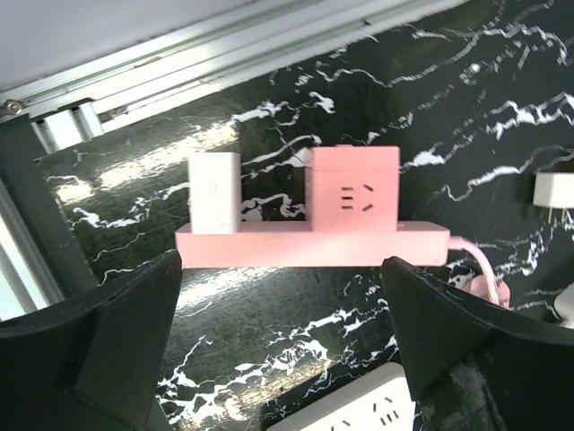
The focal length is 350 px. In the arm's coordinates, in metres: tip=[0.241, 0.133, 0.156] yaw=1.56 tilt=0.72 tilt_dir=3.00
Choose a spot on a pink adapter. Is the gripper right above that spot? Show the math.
Pink adapter: pixel (354, 193)
Where the gripper would land: (266, 219)
Offset right in the picture ≈ 0.058 m
Offset up in the picture ≈ 0.024 m
Picture right, in the arm's axes = (cos(yaw), sin(yaw)) = (cos(1.56), sin(1.56)) = (0.011, 1.000)
Picture up, in the arm's axes = (-sin(yaw), cos(yaw)) = (-1.000, 0.011)
Move = offset right * picture right + offset up * picture up = 0.058 * (0.011, 1.000) + 0.024 * (-1.000, 0.011) = (-0.023, 0.058) m
New position = tip + move = (0.241, 0.133) + (-0.023, 0.058) = (0.218, 0.191) m
Distance to move = sqrt((-0.023)^2 + 0.058^2) = 0.062 m
Lined up (within 0.02 m)? 0.062 >= 0.02, so no
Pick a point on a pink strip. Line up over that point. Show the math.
Pink strip: pixel (314, 244)
Where the gripper would land: (266, 219)
Offset right in the picture ≈ 0.032 m
Offset up in the picture ≈ -0.014 m
Picture right, in the arm's axes = (cos(yaw), sin(yaw)) = (cos(1.56), sin(1.56)) = (0.011, 1.000)
Picture up, in the arm's axes = (-sin(yaw), cos(yaw)) = (-1.000, 0.011)
Move = offset right * picture right + offset up * picture up = 0.032 * (0.011, 1.000) + (-0.014) * (-1.000, 0.011) = (0.014, 0.032) m
New position = tip + move = (0.241, 0.133) + (0.014, 0.032) = (0.255, 0.165) m
Distance to move = sqrt(0.014^2 + 0.032^2) = 0.035 m
Lined up to begin with (within 0.02 m)? 0.035 >= 0.02, so no
